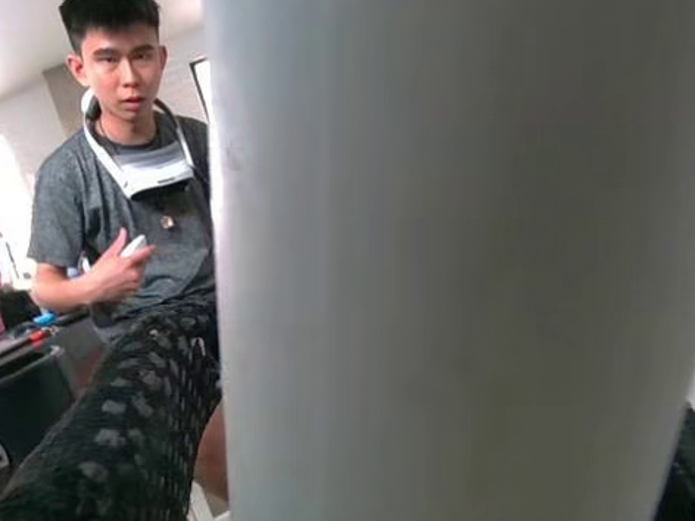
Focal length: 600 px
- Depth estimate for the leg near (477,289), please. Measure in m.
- Looking through the camera, the leg near (477,289) is about 0.049 meters away.
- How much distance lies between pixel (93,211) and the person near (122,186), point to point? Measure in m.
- The 3D distance between pixel (93,211) and the person near (122,186) comes to 0.077 meters.
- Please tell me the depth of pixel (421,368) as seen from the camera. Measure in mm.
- The distance between the lens and pixel (421,368) is 51 millimeters.
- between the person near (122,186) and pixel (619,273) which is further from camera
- Depth comparison of the person near (122,186) and pixel (619,273): the farther is the person near (122,186).
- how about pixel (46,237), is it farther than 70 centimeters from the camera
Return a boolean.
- True
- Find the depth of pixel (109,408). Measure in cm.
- From the lens, pixel (109,408) is about 6.2 centimeters away.
